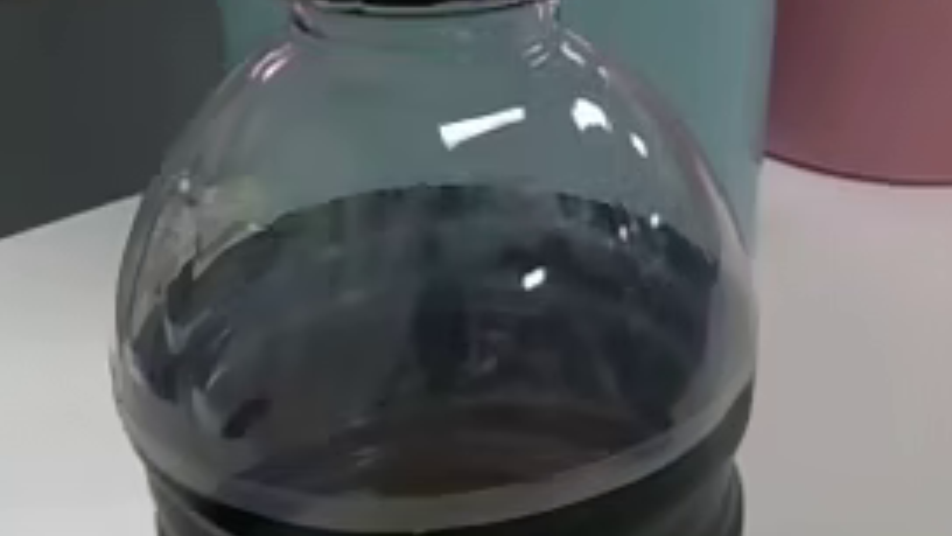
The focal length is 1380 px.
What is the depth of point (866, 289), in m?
0.390
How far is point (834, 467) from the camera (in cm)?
31.9
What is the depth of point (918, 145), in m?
0.436
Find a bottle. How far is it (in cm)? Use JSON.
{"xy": [435, 390], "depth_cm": 12.5}
